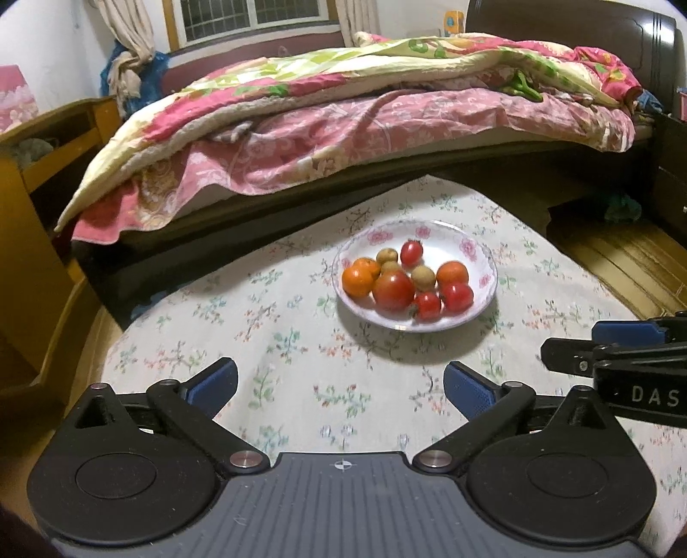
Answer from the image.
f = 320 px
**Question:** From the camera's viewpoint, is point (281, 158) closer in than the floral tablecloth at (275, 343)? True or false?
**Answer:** false

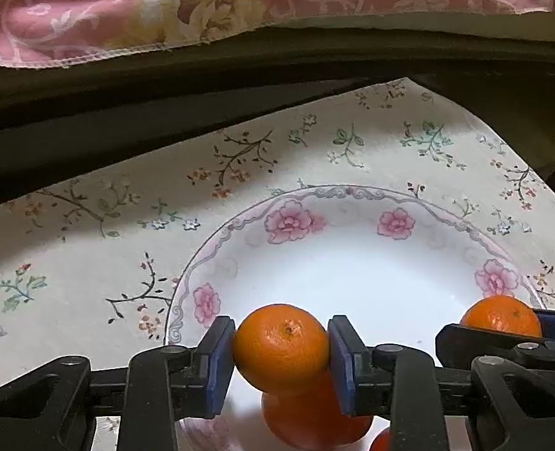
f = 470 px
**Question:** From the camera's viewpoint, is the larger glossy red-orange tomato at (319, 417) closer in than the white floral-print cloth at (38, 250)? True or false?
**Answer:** true

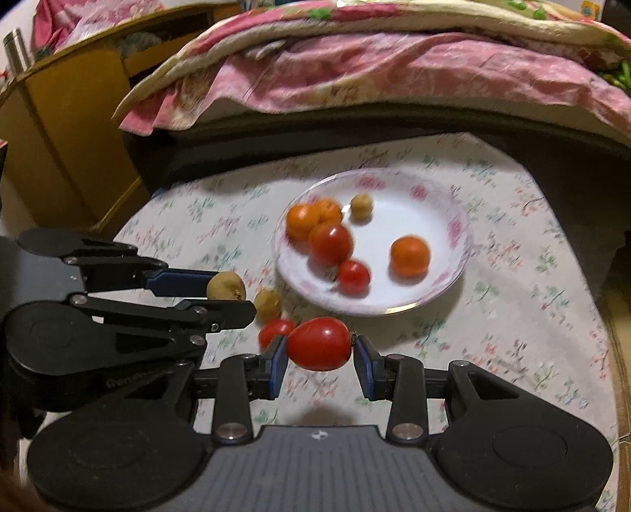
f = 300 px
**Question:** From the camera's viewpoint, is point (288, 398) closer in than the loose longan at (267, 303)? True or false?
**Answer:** true

